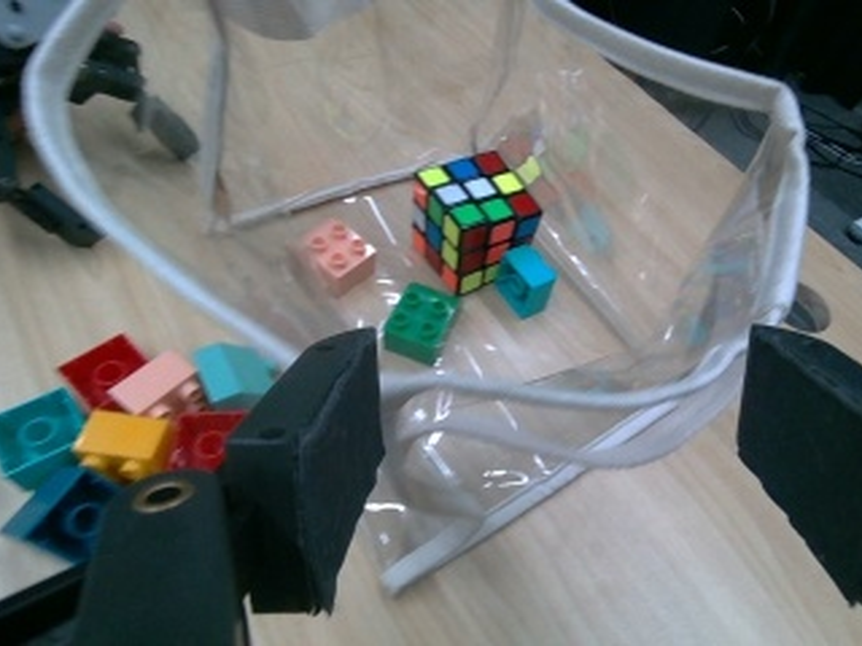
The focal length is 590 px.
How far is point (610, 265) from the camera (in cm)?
41.0
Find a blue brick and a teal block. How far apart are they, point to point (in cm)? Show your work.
Blue brick: at (33, 432), depth ~ 25.4 cm
Teal block: at (421, 316), depth ~ 33.0 cm
Difference in the image plane ~ 16.6 cm
Depth difference = 33.0 - 25.4 = 7.6 cm
Straight-line distance = sqrt(difference in the image plane**2 + depth difference**2) = sqrt(16.6**2 + 7.6**2) = 18.3 cm
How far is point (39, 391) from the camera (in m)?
0.283
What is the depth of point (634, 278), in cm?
40.7
